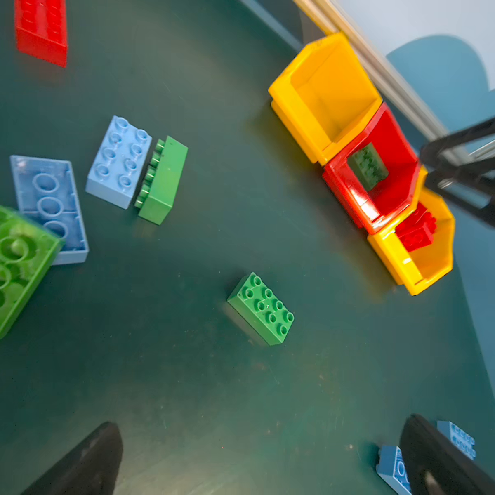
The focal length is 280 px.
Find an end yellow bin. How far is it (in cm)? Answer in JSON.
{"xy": [325, 97], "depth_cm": 47.4}
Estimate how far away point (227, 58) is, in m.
0.369
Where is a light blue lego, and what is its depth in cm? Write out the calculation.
Position in the image: (113, 176)
Opposite edges: (104, 199), (134, 127)
Span in pixels = sqrt((134 - 104)^2 + (199 - 127)^2) = 78 px
Physical span: about 6.5 cm
Distance from the camera = focal length * physical span / span in pixels = 280 * 6.5 / 78 = 23.3 cm
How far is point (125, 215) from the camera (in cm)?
22.8
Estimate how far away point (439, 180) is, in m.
0.212
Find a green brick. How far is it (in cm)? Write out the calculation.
Position in the image: (154, 201)
Opposite edges: (148, 220), (176, 141)
Span in pixels = sqrt((176 - 148)^2 + (220 - 141)^2) = 84 px
Physical span: about 6.9 cm
Distance from the camera = focal length * physical span / span in pixels = 280 * 6.9 / 84 = 23.0 cm
